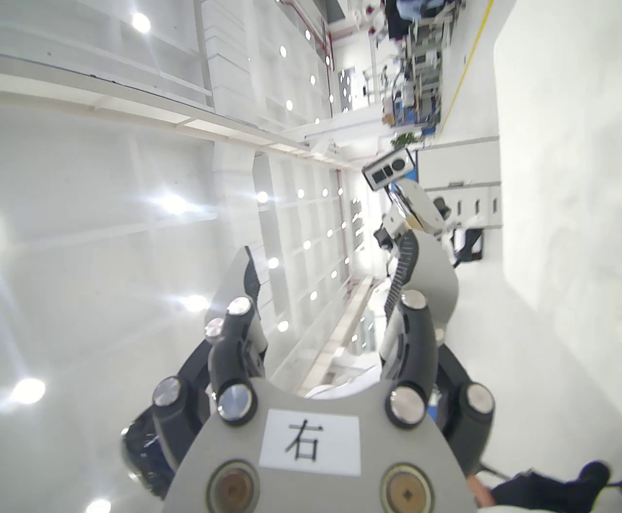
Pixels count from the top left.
Query: closest to cam between the spot at (231, 69) and the spot at (421, 406)?
Options: the spot at (231, 69) | the spot at (421, 406)
Result: the spot at (421, 406)
Query: How far away from the viewer does the spot at (139, 360) sit?
Options: 2.42m | 3.67m | 5.58m | 1.59m
Result: 2.42m
Query: Guess how far the spot at (209, 196) is from the lens.
Options: 1.98m | 1.20m | 0.73m | 3.26m
Result: 3.26m
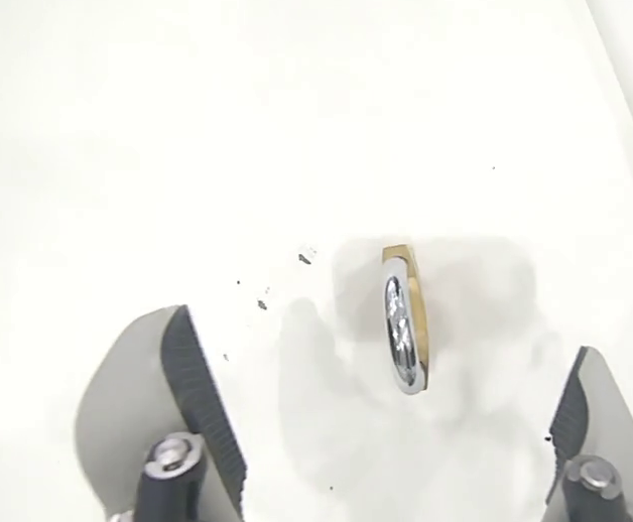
Query: closest to cam between the spot at (429, 122) and the spot at (15, 378)?
Options: the spot at (15, 378) | the spot at (429, 122)
Result: the spot at (429, 122)
Query: How far away from the viewer does the spot at (52, 0) sit?
Options: 1.62m | 0.82m | 0.41m | 0.21m
Result: 0.21m
Query: Guess how far the spot at (527, 403) is from the lens.
Options: 0.36m | 0.08m | 0.04m | 0.17m
Result: 0.17m
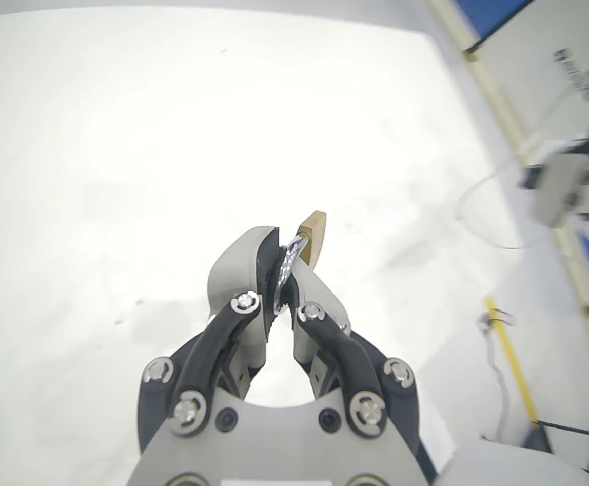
Query: closest to cam between the silver shackle seen at (289, 260) and the spot at (229, 205)?
Options: the silver shackle seen at (289, 260) | the spot at (229, 205)
Result: the silver shackle seen at (289, 260)
Query: How far away from the viewer does the spot at (160, 17) sit?
Options: 0.29m | 1.56m | 0.51m | 0.89m
Result: 0.29m
Query: Guess how far the spot at (445, 198) is from the lens.
Options: 0.90m | 0.13m | 0.25m | 0.48m
Result: 0.48m
